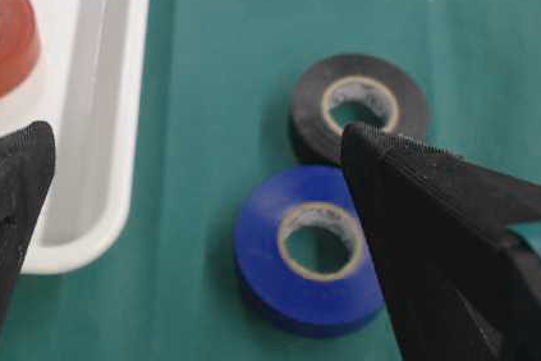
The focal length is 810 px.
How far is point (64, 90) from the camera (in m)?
0.421
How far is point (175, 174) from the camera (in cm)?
39.7
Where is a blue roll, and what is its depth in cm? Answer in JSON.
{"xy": [310, 304], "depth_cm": 34.2}
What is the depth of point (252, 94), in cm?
42.3
